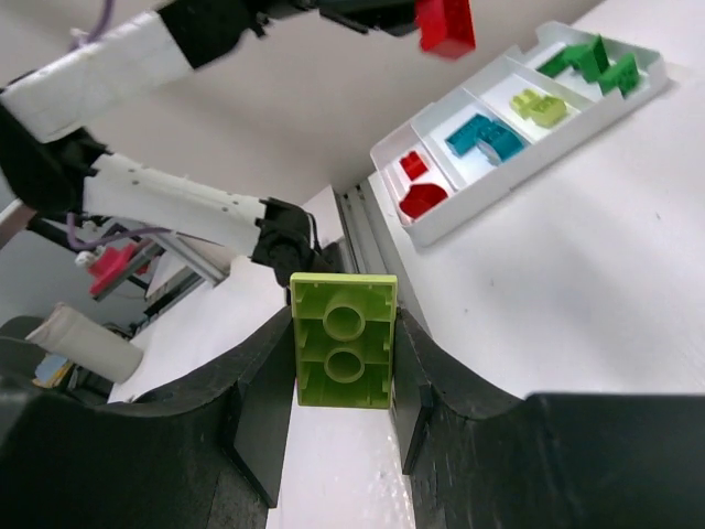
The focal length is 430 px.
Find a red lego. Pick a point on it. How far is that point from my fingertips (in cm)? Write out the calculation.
Where the fingertips would meet: pixel (345, 317), depth ≈ 14.9 cm
Red lego: pixel (444, 21), depth ≈ 26.8 cm
Forward = object depth - fingertip depth = 26.8 - 14.9 = 11.9 cm
Right of the fingertips ≈ 5.7 cm
Down from the fingertips ≈ -16.9 cm
Distance = √(forward² + right² + down²) = √(11.9² + 5.7² + (-16.9)²) = 21.4 cm
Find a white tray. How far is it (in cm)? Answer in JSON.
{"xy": [416, 132], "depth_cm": 72.5}
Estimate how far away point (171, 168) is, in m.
0.781
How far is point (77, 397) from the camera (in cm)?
216.0
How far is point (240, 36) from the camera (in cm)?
37.7
